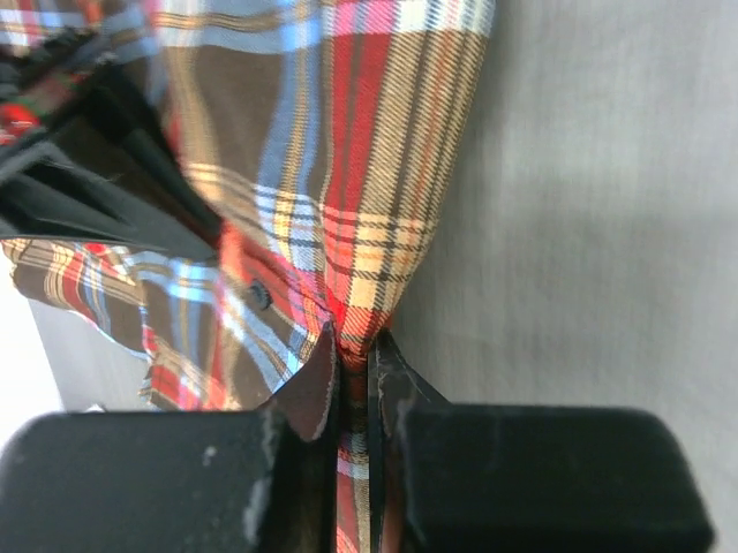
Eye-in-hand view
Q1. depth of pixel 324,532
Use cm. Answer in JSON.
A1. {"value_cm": 7}

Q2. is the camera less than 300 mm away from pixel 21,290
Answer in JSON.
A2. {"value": false}

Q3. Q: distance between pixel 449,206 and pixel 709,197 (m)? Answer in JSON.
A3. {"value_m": 0.07}

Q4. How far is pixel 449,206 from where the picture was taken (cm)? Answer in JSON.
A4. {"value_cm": 16}

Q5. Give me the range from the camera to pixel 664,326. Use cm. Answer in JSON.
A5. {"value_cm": 13}

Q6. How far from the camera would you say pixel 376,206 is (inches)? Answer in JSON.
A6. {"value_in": 4}

